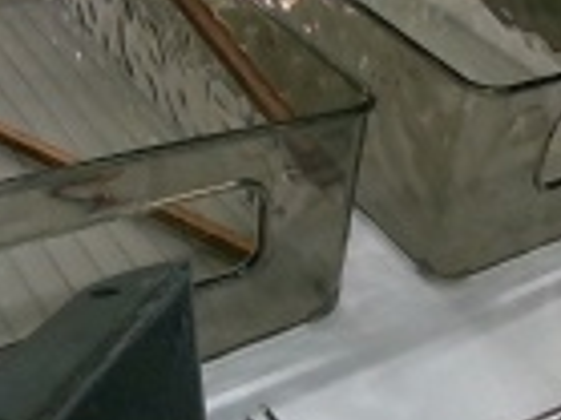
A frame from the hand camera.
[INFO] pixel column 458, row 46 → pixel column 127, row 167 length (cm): 28.6
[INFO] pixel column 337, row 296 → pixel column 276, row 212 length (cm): 4.9
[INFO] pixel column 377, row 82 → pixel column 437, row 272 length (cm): 6.7
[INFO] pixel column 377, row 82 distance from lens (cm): 29.0
